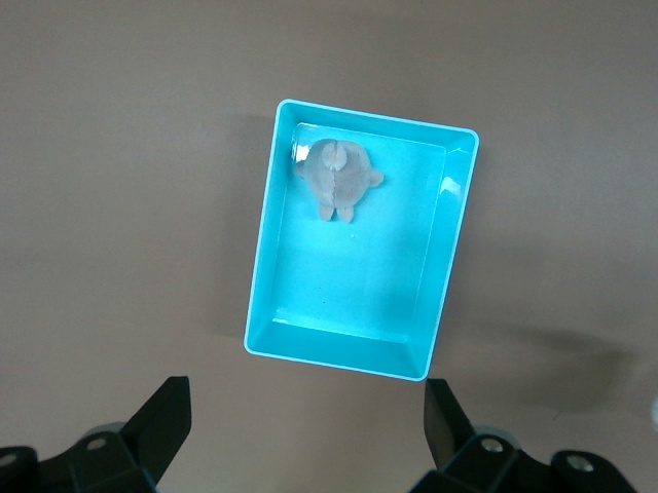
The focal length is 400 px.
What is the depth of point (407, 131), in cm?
52.2
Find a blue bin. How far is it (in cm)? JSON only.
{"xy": [265, 267], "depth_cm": 54.7}
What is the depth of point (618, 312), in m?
0.60
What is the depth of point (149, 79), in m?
0.56
